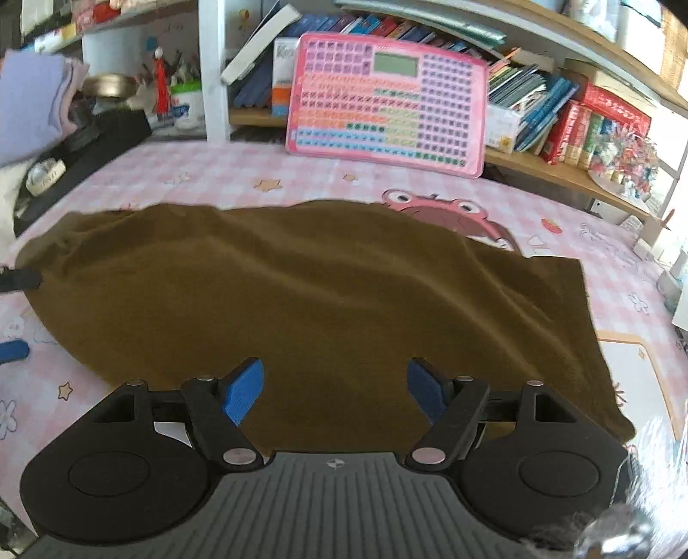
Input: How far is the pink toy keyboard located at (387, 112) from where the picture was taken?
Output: 17.3 inches.
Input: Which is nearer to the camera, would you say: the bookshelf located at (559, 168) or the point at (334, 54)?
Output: The point at (334, 54).
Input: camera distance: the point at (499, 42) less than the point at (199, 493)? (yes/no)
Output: No.
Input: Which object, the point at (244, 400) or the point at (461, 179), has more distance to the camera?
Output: The point at (461, 179).
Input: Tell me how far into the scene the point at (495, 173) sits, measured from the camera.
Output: 19.4 inches.
